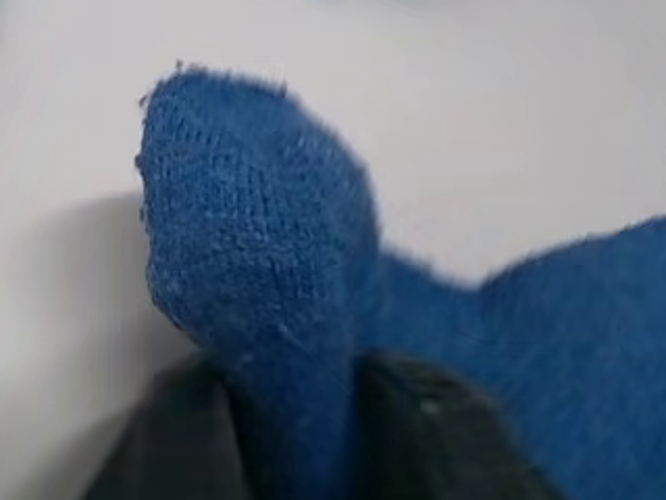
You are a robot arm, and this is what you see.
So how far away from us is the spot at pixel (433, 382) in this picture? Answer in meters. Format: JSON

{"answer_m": 0.082}

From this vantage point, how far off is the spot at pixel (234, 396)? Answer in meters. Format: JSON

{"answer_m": 0.086}

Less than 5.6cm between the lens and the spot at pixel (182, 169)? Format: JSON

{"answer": false}

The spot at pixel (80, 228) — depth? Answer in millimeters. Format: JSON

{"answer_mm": 118}

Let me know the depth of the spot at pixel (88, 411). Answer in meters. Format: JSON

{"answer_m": 0.097}

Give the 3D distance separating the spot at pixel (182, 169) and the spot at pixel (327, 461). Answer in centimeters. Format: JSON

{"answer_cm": 3.5}

